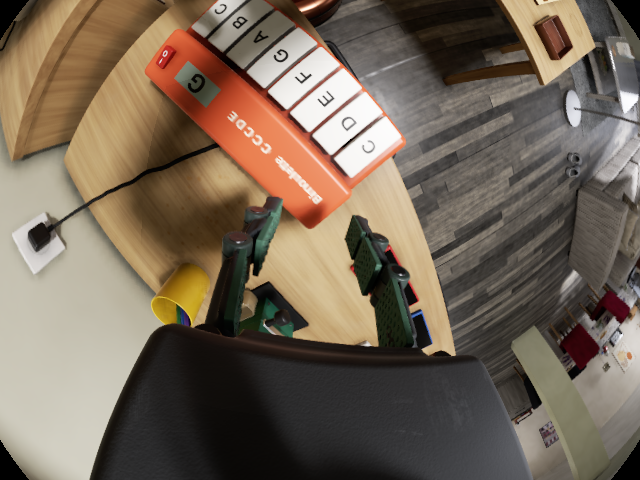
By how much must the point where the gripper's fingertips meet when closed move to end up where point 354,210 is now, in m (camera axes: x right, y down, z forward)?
(0.050, -0.032, 0.130)

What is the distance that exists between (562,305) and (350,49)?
4.032 meters

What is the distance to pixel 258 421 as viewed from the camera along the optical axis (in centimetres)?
2.8

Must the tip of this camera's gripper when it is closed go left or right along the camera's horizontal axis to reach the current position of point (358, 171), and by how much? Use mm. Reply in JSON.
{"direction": "right", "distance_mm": 46}

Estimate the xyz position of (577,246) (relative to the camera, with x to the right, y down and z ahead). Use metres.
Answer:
(2.524, 0.064, 1.183)

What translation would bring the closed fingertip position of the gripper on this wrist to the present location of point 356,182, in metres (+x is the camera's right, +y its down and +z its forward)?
(0.046, -0.060, 0.088)

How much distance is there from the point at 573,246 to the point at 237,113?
283.2 centimetres

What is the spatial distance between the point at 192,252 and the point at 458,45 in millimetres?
1435

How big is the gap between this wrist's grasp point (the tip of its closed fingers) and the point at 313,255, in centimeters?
16.5

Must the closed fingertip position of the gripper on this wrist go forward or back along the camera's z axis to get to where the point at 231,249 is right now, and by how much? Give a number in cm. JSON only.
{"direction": "back", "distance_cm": 6.8}

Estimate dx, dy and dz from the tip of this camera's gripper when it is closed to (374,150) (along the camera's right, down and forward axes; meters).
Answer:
(0.062, -0.089, 0.057)

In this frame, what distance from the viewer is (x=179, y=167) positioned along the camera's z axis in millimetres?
261

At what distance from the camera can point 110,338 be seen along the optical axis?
243mm

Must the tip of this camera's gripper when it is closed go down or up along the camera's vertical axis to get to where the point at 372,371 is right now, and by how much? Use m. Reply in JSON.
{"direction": "down", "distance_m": 0.036}

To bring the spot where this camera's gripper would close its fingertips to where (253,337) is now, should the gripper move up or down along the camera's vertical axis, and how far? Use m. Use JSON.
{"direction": "down", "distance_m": 0.031}

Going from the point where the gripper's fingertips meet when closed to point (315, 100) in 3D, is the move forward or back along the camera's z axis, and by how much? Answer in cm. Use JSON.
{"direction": "forward", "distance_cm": 3.1}

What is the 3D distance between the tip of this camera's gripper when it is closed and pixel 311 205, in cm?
8.4

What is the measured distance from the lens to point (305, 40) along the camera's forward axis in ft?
0.551

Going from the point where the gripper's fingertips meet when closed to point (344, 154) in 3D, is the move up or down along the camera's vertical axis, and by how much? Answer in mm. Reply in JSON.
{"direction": "up", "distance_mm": 83}

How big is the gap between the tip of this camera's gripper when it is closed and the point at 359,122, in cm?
13.1
